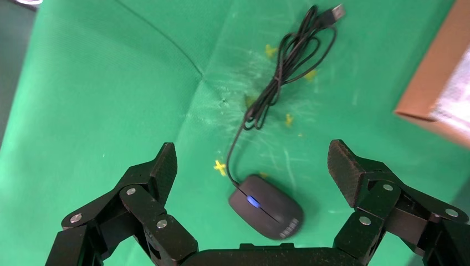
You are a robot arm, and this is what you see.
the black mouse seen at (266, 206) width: 6.1 cm.
